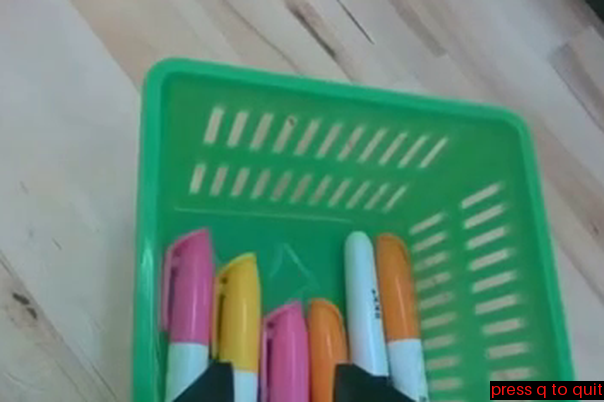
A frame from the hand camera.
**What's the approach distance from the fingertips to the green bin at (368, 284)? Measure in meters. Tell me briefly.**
Something like 0.080 m.

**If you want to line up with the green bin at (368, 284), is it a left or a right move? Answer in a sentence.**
I'd say right.

